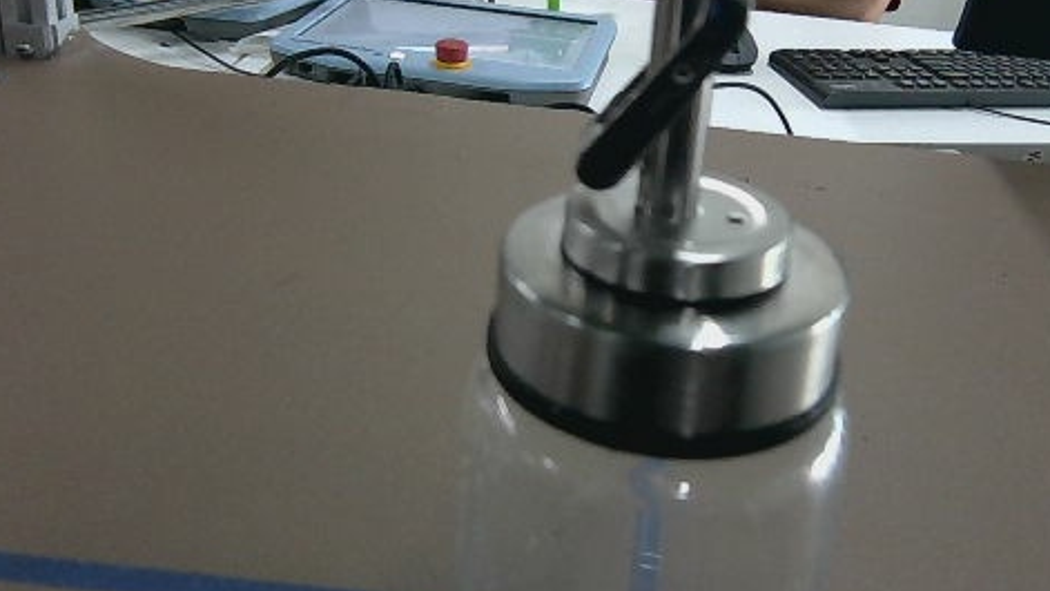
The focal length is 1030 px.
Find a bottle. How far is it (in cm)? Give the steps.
Position in the image: (652, 418)
Opposite edges: (492, 322), (839, 332)
Apparent span = sqrt((839 - 492)**2 + (332 - 322)**2) = 347 px
Physical span ~ 5.0 cm
Depth = focal length * physical span / apparent span = 1030 * 5.0 / 347 = 14.8 cm
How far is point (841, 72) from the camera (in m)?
1.062
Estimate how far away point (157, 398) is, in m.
0.362
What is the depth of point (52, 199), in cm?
48.2
